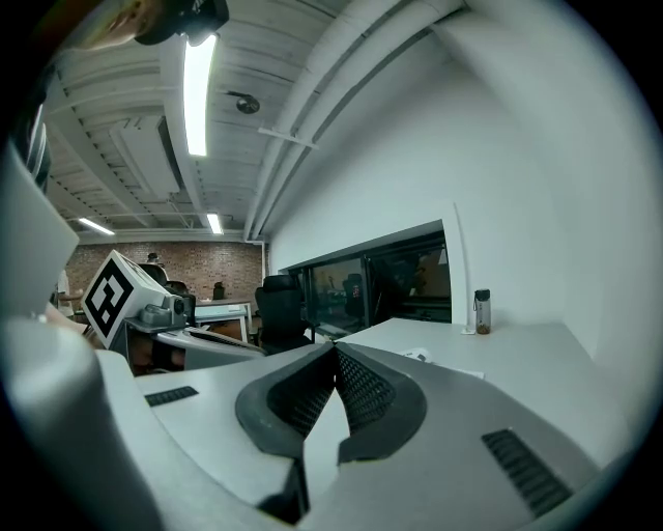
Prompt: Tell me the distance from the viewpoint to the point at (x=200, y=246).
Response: The point at (x=200, y=246) sits about 356.1 centimeters away.

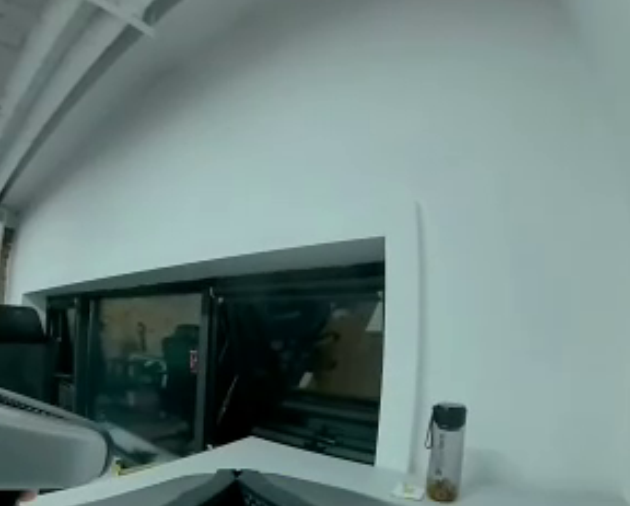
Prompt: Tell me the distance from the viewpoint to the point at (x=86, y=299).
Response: The point at (x=86, y=299) sits about 231.7 centimeters away.

